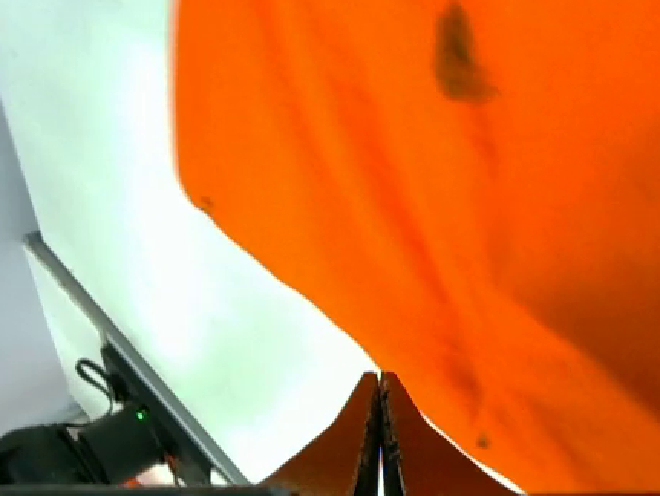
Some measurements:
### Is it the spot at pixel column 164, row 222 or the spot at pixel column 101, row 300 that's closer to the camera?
the spot at pixel column 164, row 222

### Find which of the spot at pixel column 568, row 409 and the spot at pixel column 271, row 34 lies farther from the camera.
the spot at pixel column 271, row 34

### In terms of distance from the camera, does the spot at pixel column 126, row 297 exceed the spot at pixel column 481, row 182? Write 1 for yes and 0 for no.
1

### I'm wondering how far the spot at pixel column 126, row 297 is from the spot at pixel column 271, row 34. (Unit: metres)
0.383 m

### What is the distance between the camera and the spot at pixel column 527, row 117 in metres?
0.133 m

